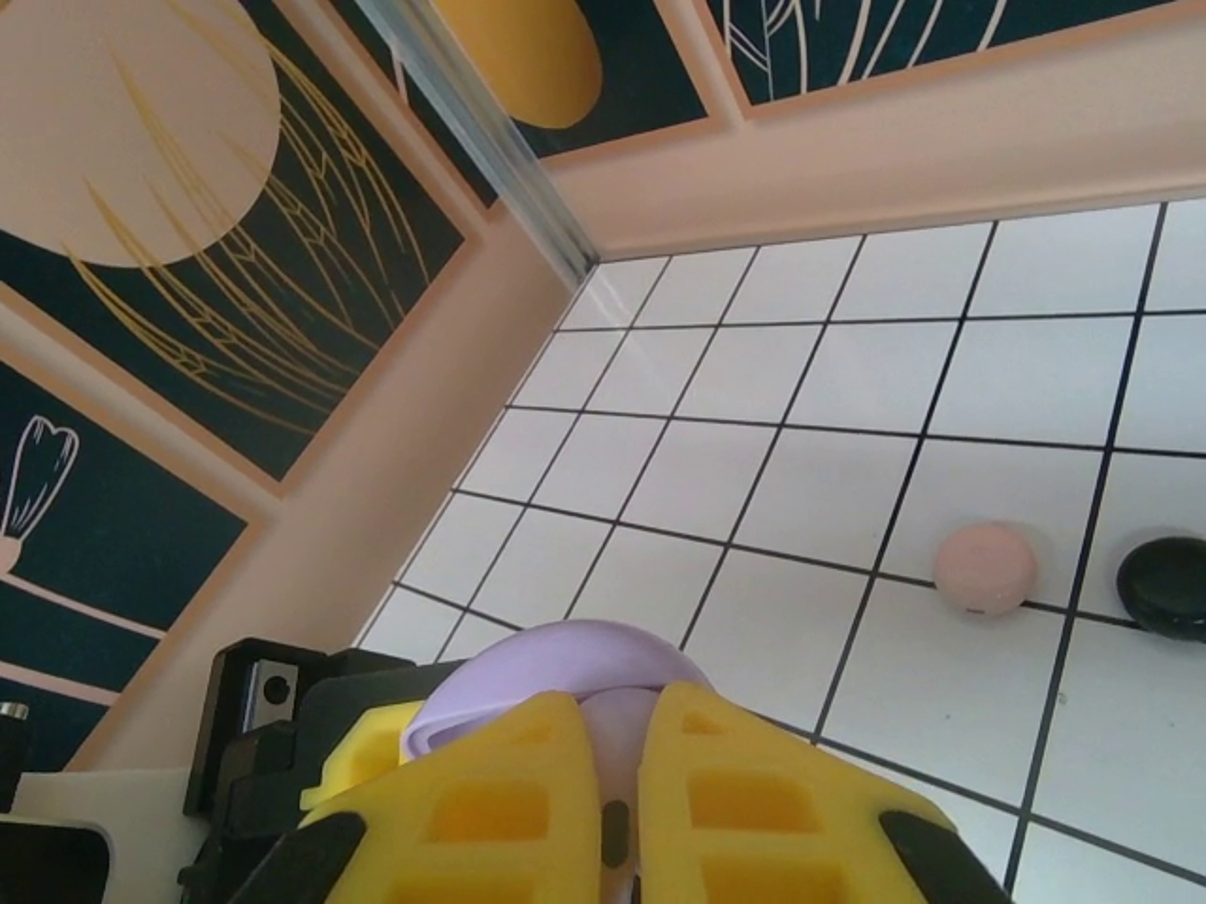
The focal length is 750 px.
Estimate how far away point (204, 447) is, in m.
0.604
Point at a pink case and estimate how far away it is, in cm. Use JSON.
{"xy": [990, 567], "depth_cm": 37.9}
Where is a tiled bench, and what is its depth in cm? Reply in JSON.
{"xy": [848, 377], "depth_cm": 52.9}
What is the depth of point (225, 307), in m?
0.607
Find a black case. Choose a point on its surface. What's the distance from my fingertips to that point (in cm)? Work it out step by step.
Where the fingertips would meet: at (618, 734), depth ≈ 9.3 cm
Black case: at (1167, 586), depth ≈ 33.1 cm
Ahead = object depth − fingertip depth = 33.1 − 9.3 = 23.8 cm
Right of the fingertips ≈ 25.2 cm
Down from the fingertips ≈ 2.3 cm
Total distance = √(ahead² + right² + down²) = √(23.8² + 25.2² + 2.3²) = 34.7 cm
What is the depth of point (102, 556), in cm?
55.8
